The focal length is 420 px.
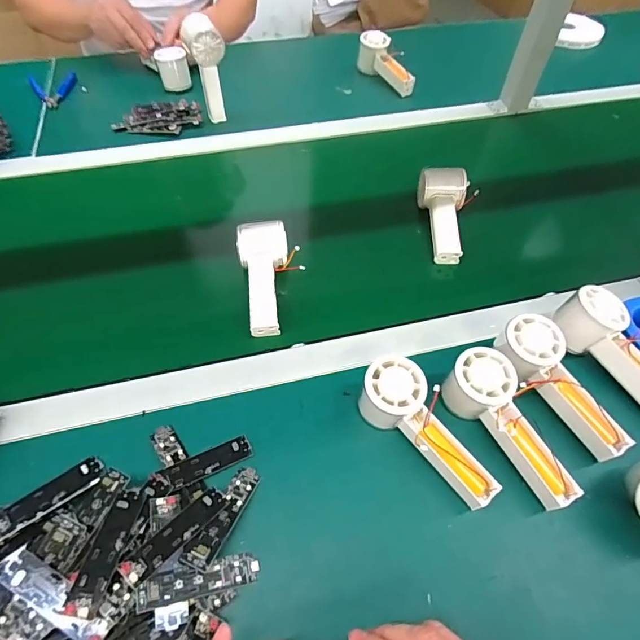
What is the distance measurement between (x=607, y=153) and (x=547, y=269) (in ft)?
0.776

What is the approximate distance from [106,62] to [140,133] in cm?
30.4

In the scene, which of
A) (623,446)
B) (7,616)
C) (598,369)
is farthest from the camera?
(598,369)

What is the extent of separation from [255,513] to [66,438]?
0.664 feet

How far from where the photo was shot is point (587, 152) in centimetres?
77.0

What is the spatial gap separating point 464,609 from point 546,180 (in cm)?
79.0

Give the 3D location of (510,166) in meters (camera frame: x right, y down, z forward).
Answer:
(0.386, -0.312, 0.859)

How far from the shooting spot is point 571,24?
3.431 ft

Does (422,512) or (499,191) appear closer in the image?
(422,512)

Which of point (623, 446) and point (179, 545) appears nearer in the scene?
point (179, 545)

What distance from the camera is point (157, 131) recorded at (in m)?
0.732

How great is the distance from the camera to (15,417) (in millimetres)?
421

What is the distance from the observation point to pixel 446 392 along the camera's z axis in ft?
1.448

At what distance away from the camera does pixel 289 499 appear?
1.280 feet

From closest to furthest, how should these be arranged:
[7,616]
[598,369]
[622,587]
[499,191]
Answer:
[7,616], [622,587], [598,369], [499,191]

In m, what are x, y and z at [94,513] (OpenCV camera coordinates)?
(-0.185, 0.159, 0.349)

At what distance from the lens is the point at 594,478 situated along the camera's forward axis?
0.401m

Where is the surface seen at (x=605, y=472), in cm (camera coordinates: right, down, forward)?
(26.9, 14.3, 40.0)

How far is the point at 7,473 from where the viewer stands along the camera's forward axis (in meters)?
0.390

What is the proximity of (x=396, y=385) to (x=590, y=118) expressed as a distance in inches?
26.95

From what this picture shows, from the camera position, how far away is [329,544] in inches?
14.85

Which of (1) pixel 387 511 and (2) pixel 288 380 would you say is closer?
(1) pixel 387 511

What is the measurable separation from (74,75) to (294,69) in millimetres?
443
